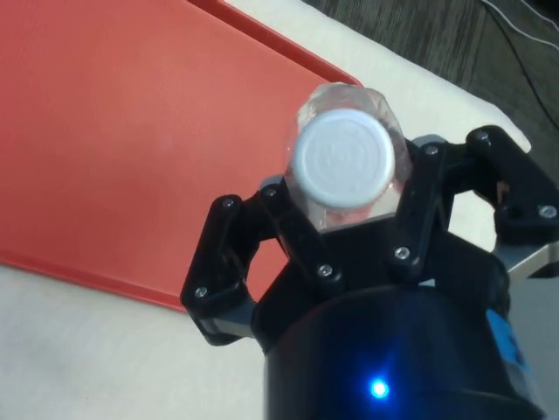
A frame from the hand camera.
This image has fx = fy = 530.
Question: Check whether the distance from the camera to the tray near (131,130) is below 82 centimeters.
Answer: Yes

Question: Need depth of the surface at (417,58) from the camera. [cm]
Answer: Approximately 156.4 centimeters.

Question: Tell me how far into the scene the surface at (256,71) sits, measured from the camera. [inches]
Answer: The surface at (256,71) sits about 19.1 inches away.

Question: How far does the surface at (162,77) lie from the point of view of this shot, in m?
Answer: 0.445 meters from the camera.

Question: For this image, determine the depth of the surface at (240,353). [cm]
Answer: Roughly 47.9 centimeters.

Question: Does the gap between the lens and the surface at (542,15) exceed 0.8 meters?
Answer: Yes

